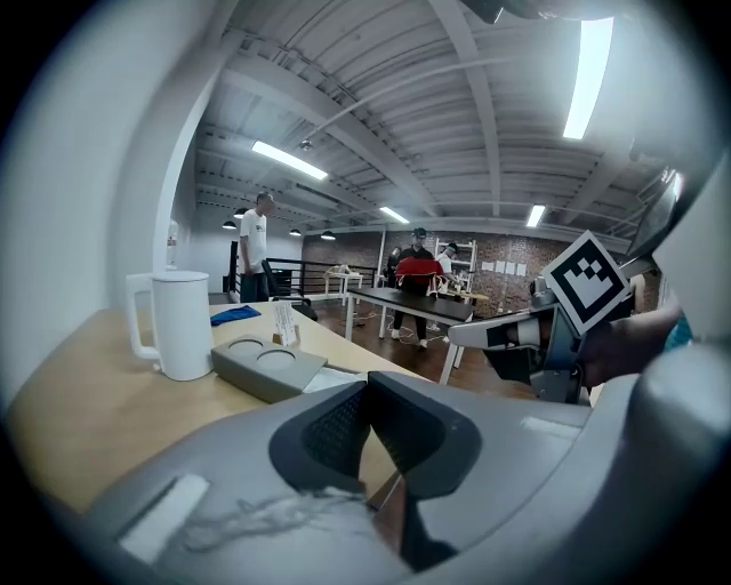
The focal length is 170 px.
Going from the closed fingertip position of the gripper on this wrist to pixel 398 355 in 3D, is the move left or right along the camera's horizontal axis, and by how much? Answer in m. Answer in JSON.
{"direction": "right", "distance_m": 0.357}

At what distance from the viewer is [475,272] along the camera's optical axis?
4133 millimetres

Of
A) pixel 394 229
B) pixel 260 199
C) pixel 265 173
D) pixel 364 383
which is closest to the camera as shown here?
pixel 364 383

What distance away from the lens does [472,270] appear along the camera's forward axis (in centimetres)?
396.7

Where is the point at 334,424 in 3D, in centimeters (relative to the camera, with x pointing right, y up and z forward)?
(-1.6, -6.4, 6.7)

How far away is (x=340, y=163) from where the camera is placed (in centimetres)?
290.4

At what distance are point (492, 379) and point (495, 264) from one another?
3.404m

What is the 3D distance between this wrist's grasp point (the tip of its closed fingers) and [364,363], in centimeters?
39.3

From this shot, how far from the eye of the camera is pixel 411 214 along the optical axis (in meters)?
4.791

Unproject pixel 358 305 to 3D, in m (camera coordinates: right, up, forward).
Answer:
(-0.244, -0.424, 4.221)

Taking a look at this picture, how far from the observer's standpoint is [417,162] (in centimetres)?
257.8

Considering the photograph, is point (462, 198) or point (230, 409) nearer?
point (230, 409)

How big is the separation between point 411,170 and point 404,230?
233.3 centimetres

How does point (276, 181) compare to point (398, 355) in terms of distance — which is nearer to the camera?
point (398, 355)

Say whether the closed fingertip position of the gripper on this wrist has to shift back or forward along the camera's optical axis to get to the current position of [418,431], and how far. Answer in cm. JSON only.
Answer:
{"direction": "back", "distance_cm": 4.7}

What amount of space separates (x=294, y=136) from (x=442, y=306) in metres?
3.190

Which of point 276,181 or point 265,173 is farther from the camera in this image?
point 276,181

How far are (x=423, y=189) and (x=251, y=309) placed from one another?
389.4cm

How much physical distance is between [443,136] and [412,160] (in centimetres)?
79.7

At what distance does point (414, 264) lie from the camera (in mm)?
1927

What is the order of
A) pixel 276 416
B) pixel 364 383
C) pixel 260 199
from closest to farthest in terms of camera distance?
pixel 276 416 < pixel 364 383 < pixel 260 199

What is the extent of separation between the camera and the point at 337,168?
10.056ft

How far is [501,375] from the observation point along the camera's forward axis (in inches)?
6.74

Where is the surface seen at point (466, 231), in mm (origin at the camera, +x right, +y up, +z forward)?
(2707, 1573, 4221)

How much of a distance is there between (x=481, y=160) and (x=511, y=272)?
290.6 cm

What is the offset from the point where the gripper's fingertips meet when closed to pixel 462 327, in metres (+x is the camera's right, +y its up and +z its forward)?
(0.104, 0.007, 0.078)

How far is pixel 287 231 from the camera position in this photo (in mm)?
5379
